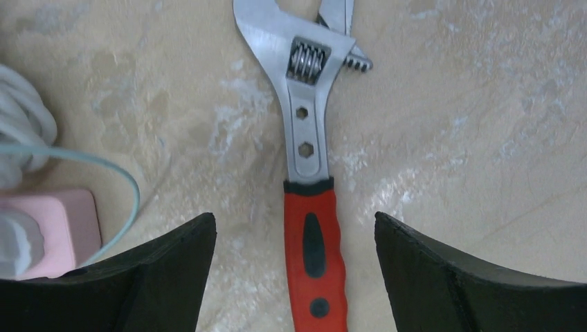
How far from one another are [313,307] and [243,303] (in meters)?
0.047

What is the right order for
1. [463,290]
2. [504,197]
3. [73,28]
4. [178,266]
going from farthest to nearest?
1. [504,197]
2. [73,28]
3. [178,266]
4. [463,290]

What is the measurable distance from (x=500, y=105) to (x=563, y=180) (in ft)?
0.225

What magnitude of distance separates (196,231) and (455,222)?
0.162 metres

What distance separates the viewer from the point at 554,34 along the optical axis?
178 mm

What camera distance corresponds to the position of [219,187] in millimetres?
183

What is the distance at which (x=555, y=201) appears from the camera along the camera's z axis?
19.6 cm

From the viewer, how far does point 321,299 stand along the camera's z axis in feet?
0.598

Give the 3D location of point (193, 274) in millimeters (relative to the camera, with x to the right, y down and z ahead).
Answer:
(-41, 40, 115)

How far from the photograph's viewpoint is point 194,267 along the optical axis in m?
0.118

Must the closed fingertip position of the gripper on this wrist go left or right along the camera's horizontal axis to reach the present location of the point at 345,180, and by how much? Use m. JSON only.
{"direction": "right", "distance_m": 0.031}

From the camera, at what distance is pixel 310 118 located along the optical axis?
0.169m

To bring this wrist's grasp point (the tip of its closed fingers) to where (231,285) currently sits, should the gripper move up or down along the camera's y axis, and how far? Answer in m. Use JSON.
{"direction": "down", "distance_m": 0.048}

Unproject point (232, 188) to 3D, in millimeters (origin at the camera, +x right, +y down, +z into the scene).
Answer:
(-40, 11, 184)

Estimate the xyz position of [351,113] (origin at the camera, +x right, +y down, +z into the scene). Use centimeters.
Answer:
(3.2, -3.4, 18.0)

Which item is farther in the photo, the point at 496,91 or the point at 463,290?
the point at 496,91

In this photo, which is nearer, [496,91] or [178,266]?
[178,266]

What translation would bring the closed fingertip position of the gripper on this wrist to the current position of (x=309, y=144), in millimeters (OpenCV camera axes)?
(8, -41, 26)

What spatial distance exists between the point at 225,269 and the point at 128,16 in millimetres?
158

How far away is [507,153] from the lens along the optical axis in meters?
0.189

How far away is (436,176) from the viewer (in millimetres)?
189

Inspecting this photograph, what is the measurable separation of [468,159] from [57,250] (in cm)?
24.1

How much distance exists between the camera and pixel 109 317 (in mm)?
65

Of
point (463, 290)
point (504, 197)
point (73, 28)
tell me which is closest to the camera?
point (463, 290)

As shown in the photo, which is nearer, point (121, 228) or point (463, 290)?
point (463, 290)

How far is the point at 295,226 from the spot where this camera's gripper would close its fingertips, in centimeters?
2.8

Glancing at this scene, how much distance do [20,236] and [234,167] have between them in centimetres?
10.9
